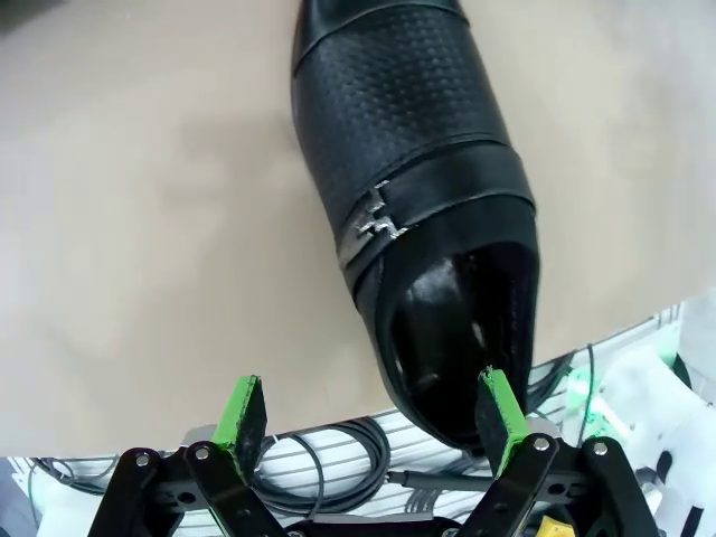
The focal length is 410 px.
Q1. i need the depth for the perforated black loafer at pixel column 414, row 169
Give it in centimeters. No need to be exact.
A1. The perforated black loafer at pixel column 414, row 169 sits about 14 cm away.

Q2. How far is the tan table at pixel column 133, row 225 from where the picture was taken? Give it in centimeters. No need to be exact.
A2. That's 20 cm.

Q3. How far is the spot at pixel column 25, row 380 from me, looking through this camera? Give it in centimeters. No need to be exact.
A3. 22 cm.

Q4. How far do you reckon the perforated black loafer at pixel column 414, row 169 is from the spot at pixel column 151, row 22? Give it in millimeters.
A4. Estimated: 166 mm.

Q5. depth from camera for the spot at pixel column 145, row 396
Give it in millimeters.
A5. Close to 236 mm.

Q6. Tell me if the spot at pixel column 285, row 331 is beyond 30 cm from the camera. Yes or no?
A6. no

